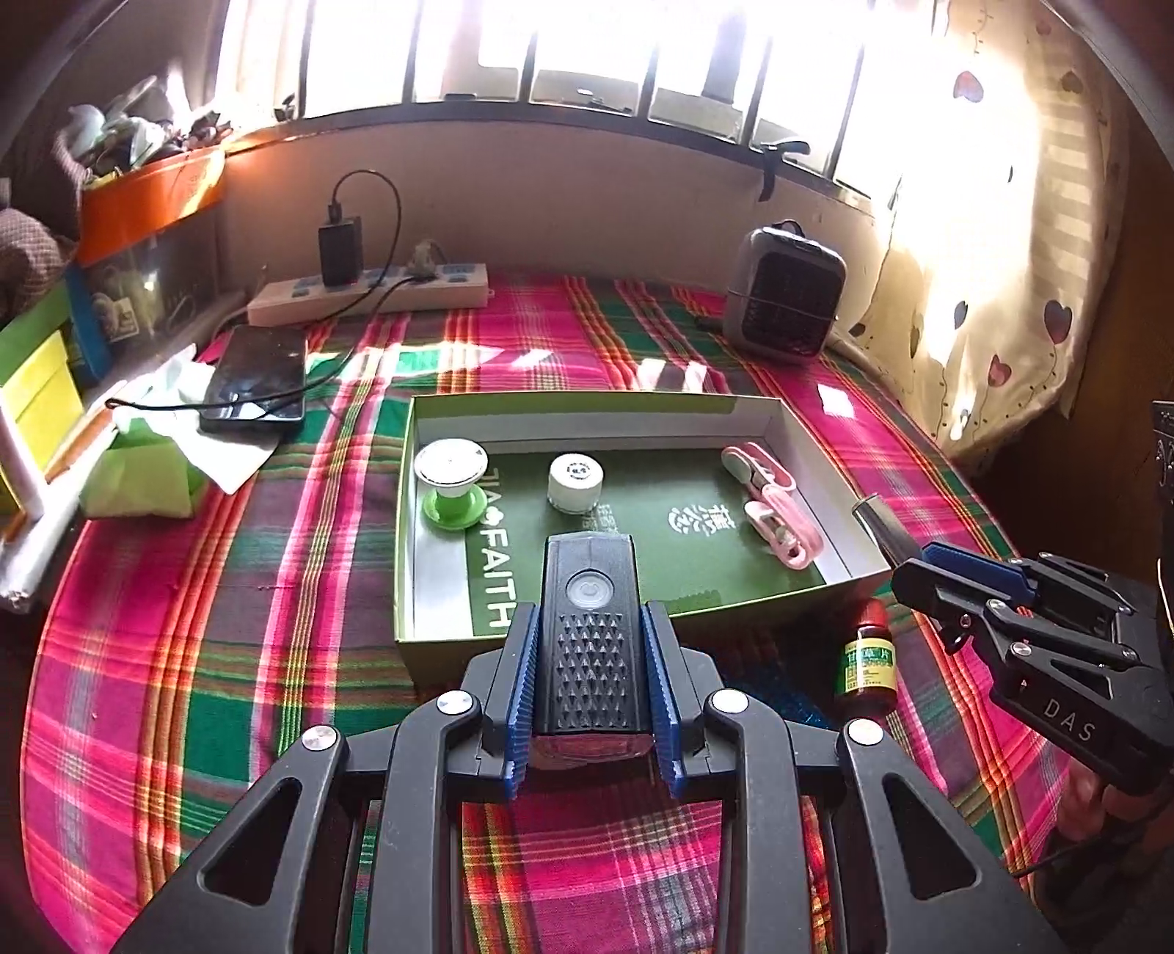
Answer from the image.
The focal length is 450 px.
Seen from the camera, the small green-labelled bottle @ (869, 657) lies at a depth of 165 mm.
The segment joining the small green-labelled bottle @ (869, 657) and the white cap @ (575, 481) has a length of 166 mm.
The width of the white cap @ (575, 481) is 27 mm.
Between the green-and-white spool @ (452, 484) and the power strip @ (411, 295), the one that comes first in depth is the green-and-white spool.
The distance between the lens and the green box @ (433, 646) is 140 mm.
